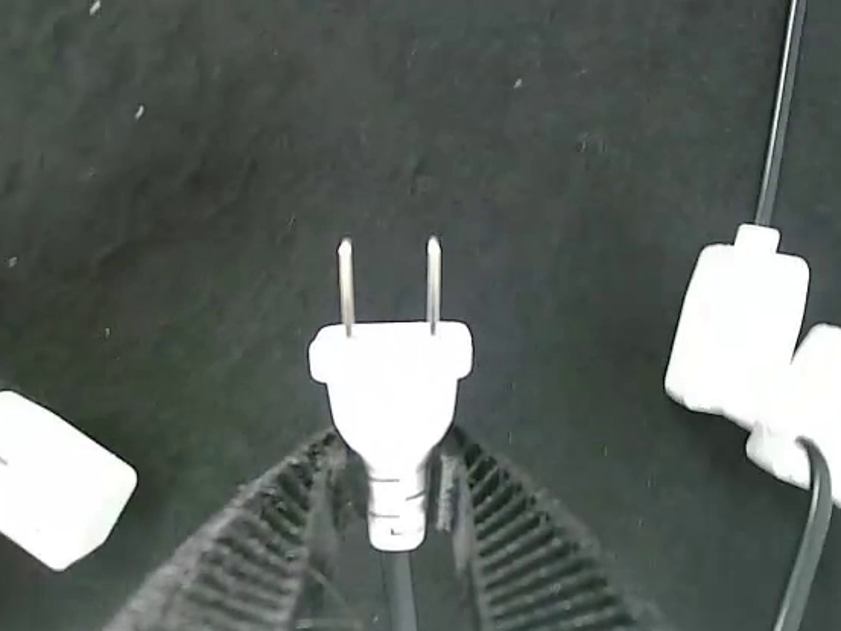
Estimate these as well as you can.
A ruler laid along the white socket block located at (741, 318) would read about 5.8 cm.
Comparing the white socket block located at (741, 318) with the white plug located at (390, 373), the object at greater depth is the white socket block.
